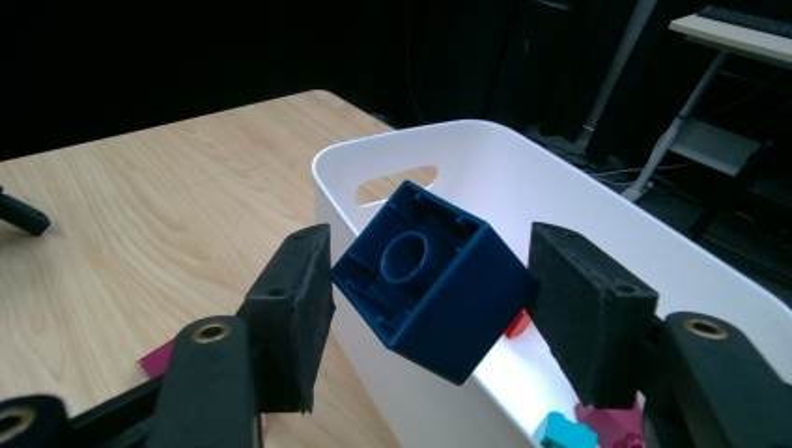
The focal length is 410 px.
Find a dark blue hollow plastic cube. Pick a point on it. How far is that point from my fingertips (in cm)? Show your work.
Where the fingertips would meet: pixel (427, 255), depth ≈ 11.2 cm
Dark blue hollow plastic cube: pixel (471, 294), depth ≈ 8.5 cm
Forward = object depth - fingertip depth = 8.5 - 11.2 = -2.7 cm
Right of the fingertips ≈ 0.7 cm
Down from the fingertips ≈ 0.6 cm
Total distance = sqrt(forward^2 + right^2 + down^2) = sqrt((-2.7)^2 + 0.7^2 + 0.6^2) = 2.9 cm
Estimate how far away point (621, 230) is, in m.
0.28
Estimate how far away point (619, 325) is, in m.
0.07
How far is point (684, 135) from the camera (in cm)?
160.2
